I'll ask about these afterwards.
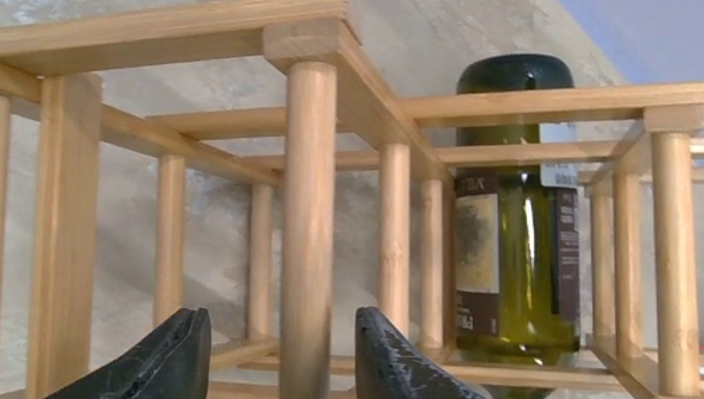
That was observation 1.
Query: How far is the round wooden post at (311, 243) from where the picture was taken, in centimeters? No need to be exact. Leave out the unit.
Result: 14
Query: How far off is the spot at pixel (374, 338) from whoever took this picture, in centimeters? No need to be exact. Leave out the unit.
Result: 12
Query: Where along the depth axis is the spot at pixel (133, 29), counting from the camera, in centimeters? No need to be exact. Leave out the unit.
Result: 15
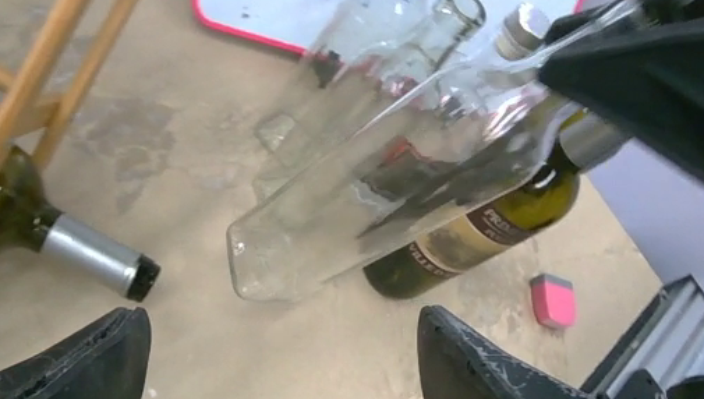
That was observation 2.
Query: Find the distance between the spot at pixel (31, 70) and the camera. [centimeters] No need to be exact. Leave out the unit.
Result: 27
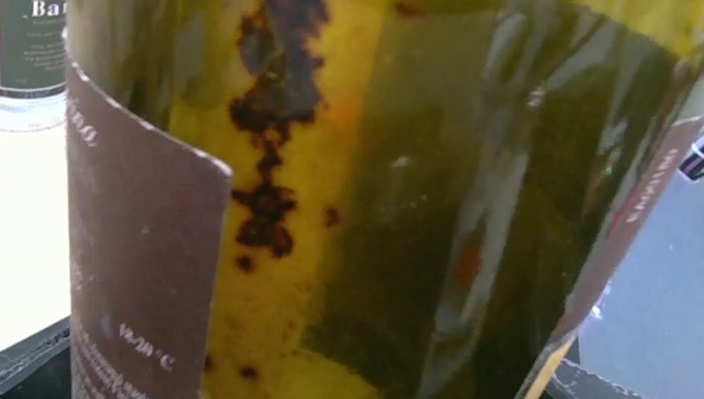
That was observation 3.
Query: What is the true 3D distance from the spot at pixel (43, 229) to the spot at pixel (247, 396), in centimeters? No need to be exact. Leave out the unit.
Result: 32
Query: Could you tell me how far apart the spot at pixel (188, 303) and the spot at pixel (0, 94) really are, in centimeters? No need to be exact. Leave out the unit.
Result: 35
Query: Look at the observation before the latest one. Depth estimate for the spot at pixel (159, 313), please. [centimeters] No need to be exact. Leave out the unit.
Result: 44
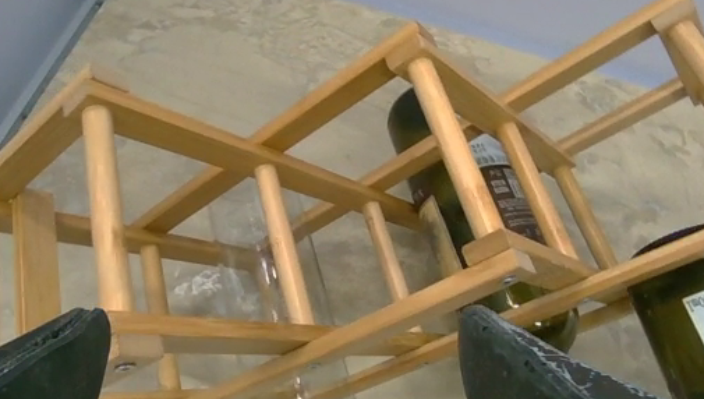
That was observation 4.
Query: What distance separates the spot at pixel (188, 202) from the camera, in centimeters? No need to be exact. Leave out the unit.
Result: 36
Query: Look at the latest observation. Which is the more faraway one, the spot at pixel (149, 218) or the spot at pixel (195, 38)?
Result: spot at pixel (195, 38)
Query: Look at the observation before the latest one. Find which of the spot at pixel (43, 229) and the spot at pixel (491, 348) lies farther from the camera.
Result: spot at pixel (43, 229)
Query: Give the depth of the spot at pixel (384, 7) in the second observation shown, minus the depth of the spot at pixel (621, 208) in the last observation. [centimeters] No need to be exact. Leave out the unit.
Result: -13
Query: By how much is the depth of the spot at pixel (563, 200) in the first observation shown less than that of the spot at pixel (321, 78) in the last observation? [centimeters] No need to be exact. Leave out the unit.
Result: 21
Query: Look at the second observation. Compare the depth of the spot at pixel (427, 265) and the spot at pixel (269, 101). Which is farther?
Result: spot at pixel (269, 101)
